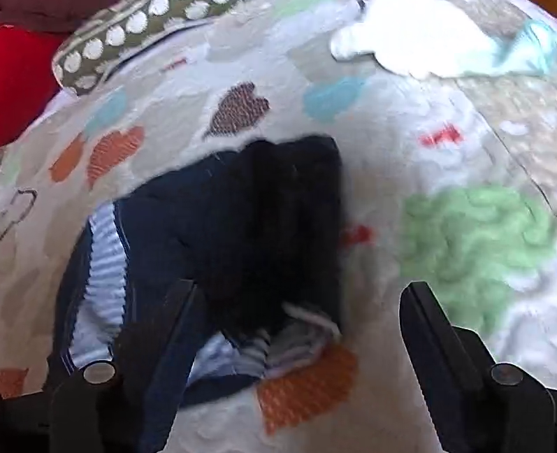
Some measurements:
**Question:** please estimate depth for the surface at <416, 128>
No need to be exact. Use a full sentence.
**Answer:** From the lens, the surface at <416, 128> is about 25 centimetres away.

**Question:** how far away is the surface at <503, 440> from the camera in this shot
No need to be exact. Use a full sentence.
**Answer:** Measured from the camera, the surface at <503, 440> is 6 centimetres away.

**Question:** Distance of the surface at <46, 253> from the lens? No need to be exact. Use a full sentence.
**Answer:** Looking through the camera, the surface at <46, 253> is about 39 centimetres away.

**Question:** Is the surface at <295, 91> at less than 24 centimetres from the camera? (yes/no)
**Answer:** No

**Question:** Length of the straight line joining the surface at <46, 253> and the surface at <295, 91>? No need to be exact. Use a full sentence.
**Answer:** Between the surface at <46, 253> and the surface at <295, 91>, the distance is 29 centimetres.

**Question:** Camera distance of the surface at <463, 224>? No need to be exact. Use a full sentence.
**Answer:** The surface at <463, 224> has a depth from the camera of 20 centimetres.

